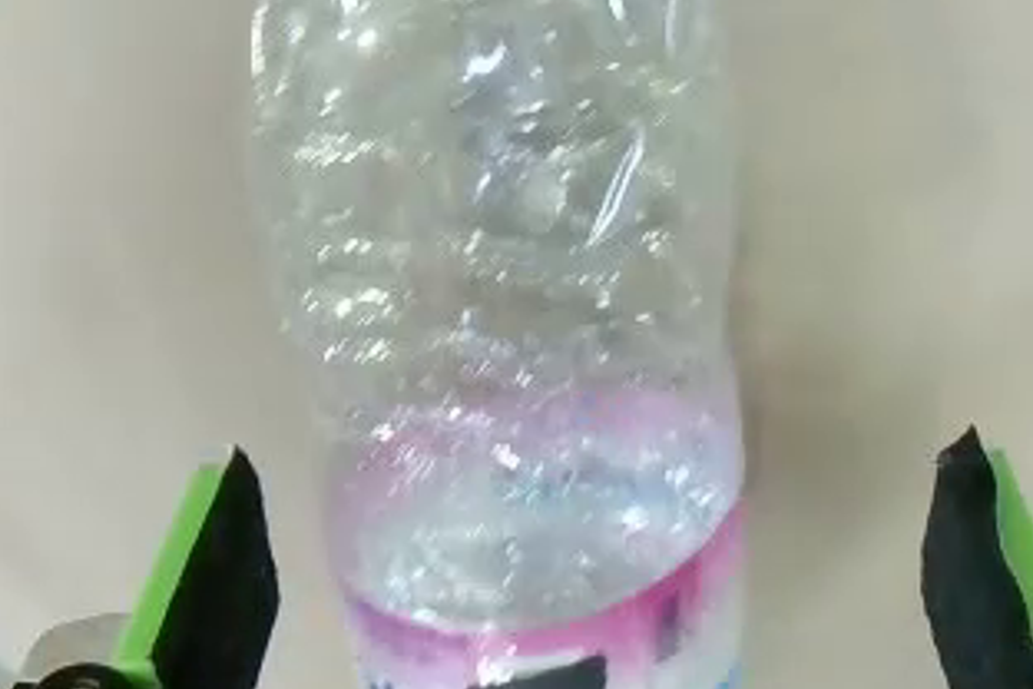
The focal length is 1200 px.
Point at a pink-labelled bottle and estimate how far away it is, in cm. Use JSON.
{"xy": [511, 385], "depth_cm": 13.0}
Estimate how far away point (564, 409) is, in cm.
13.3
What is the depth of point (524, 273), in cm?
12.7
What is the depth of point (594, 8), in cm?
12.2
